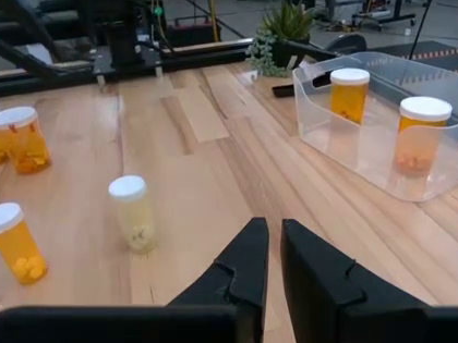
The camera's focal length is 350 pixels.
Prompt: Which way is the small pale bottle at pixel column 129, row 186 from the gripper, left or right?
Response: left

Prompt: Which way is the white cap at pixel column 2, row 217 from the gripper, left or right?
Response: left

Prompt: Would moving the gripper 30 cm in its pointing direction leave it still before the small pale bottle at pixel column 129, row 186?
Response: no

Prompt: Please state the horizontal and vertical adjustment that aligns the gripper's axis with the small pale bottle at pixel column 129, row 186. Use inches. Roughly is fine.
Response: 4 in left, then 2 in down

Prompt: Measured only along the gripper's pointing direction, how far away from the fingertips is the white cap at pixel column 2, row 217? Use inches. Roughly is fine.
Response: 5 in

